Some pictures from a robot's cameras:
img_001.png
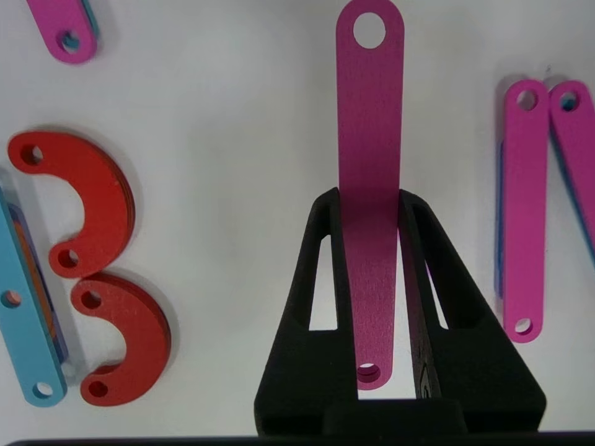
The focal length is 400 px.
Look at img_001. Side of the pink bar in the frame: right.
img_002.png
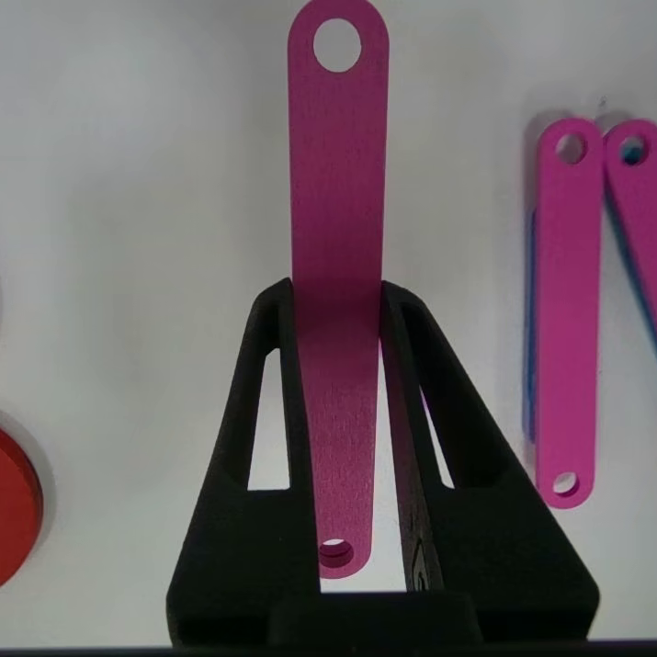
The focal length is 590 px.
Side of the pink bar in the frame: right.
